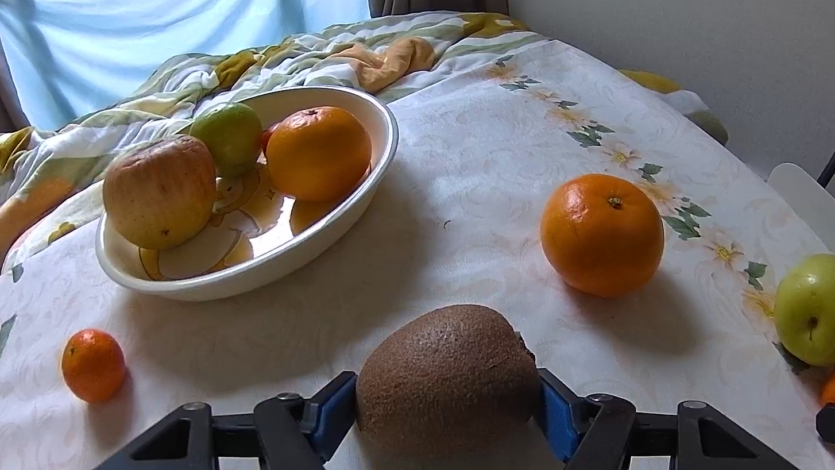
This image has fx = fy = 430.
Which way, closer to the camera or farther from it, must the kiwi be carried to arrive at the green fruit @ (229, 130)?
farther
Is the kiwi narrow enough for a 0.03 metres grip? True or false?
false
When the kiwi is moved to the green fruit @ (229, 130), does it go right or left in the photo?
left
In the image, should the orange @ (603, 237) move up or down to reach the kiwi?
down
